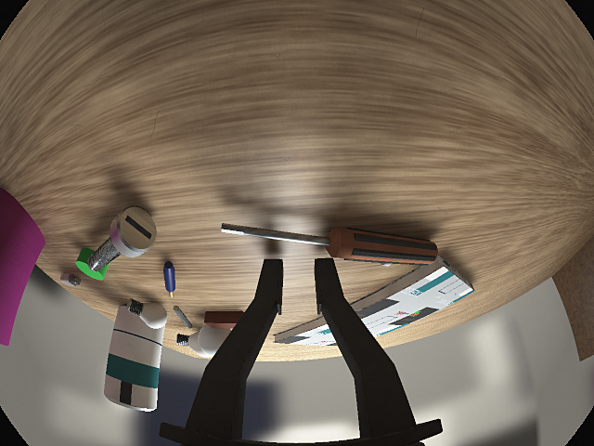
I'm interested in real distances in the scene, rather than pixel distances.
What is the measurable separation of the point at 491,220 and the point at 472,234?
1.9 centimetres

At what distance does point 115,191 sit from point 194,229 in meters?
0.046

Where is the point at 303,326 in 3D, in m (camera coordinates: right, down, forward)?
(0.008, 0.120, 0.233)

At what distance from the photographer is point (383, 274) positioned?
15.2 centimetres

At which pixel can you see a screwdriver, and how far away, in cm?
[355,244], 9.8 cm

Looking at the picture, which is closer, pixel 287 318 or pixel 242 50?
pixel 242 50

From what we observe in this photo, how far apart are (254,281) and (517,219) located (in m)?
0.225

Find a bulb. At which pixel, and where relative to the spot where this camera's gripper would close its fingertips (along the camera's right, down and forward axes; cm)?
[148, 312], offset (-14.2, 6.1, 4.0)

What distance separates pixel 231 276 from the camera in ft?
0.454

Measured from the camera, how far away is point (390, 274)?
0.154m

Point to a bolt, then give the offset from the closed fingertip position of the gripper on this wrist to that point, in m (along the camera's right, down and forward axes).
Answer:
(125, 237), offset (-0.074, -0.018, -0.048)

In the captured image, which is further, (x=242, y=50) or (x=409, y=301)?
(x=409, y=301)

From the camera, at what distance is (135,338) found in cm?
16.7

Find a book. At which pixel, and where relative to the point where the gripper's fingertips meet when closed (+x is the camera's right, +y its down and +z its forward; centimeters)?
(393,304), offset (8.9, 5.2, 5.8)

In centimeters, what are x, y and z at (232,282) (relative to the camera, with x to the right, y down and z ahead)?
(-4.5, 4.2, 14.5)

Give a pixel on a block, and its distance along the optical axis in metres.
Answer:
(222, 319), 0.186 metres

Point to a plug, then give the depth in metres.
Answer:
(169, 278), 0.123 metres

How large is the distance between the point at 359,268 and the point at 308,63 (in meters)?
0.125

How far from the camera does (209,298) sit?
0.167 meters

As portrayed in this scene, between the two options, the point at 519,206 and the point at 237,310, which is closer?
the point at 519,206

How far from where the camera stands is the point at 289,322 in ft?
0.746

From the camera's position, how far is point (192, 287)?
5.94 inches

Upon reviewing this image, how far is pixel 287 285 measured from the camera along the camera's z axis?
0.152 metres
